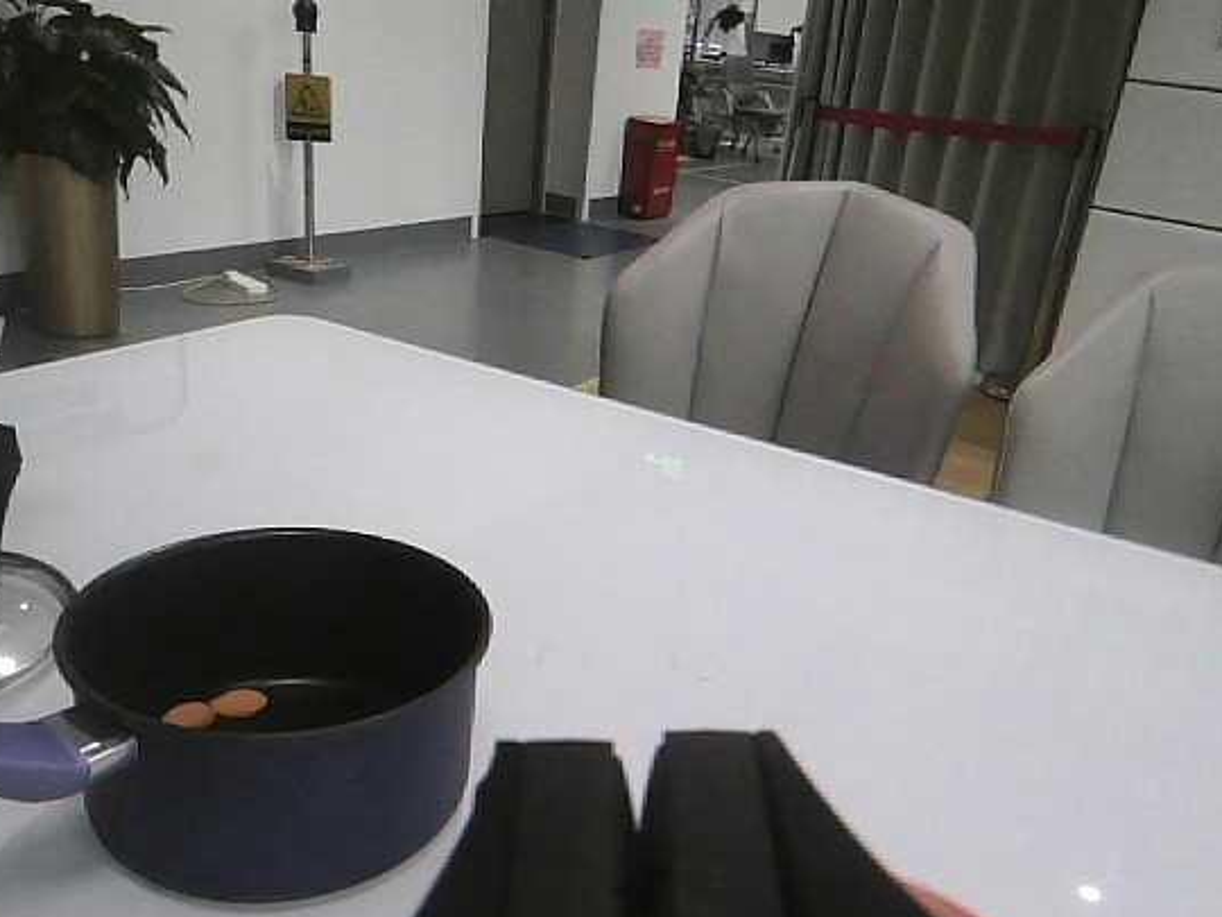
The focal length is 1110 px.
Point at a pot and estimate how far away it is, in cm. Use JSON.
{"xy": [288, 802], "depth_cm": 40.7}
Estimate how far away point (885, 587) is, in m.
0.75
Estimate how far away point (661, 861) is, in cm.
11.1
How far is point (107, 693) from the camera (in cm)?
46.8
